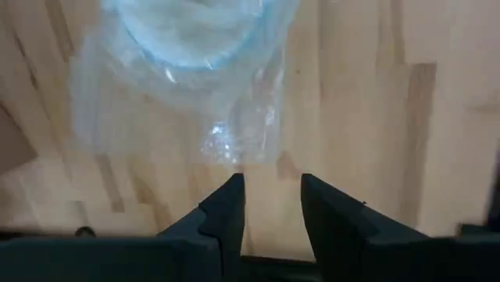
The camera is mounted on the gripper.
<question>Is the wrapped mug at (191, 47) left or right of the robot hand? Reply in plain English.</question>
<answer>Aligning the TCP with the wrapped mug at (191, 47) requires a shift to the left.</answer>
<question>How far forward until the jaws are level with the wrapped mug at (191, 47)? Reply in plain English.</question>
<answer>Counting only the direction the gripper points, the wrapped mug at (191, 47) is ahead of the jaw tips by 150 mm.</answer>
